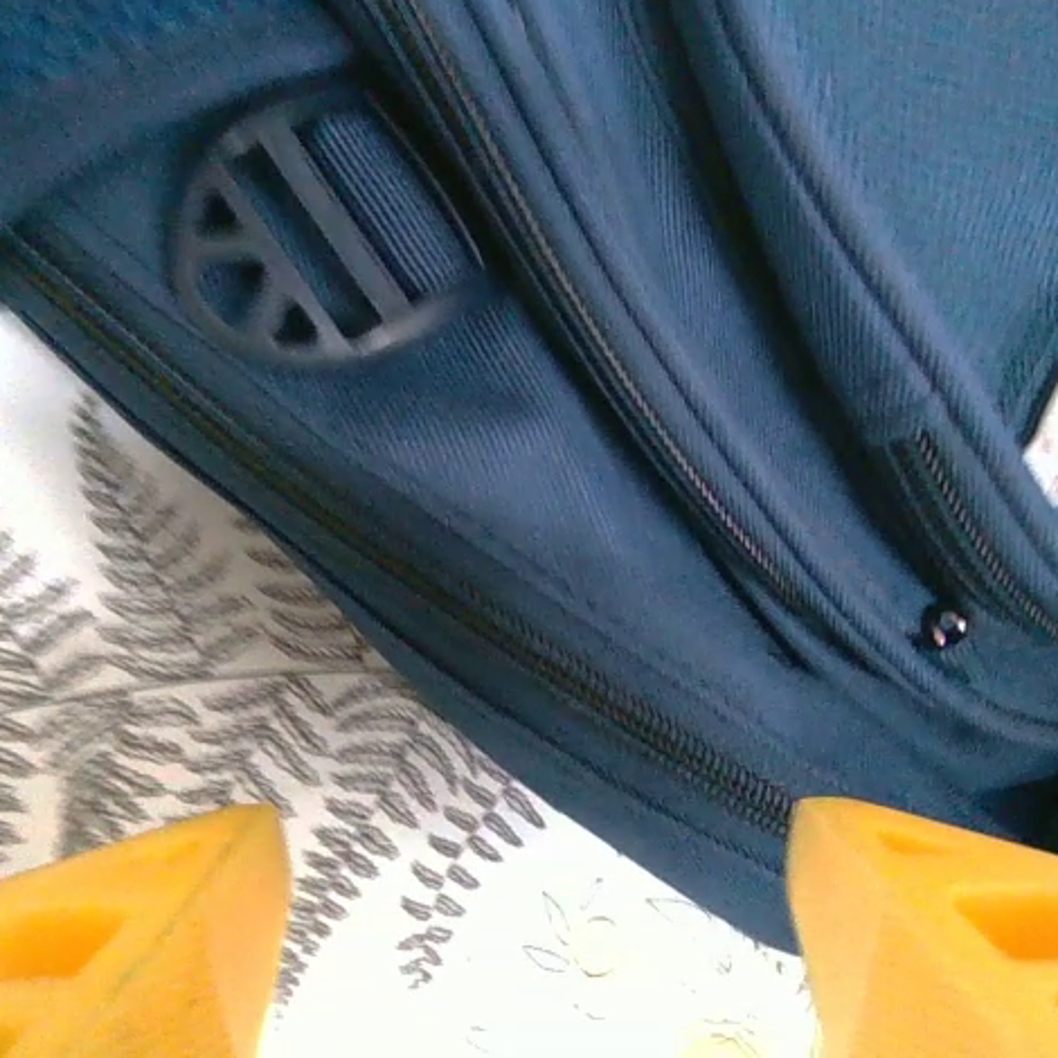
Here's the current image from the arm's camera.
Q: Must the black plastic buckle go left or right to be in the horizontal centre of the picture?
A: right
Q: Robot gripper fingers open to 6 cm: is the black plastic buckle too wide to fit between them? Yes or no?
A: no
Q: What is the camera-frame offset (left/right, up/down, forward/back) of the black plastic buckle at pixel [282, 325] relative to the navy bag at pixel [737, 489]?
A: 5.7 cm to the left / 1.9 cm up / 1.7 cm back
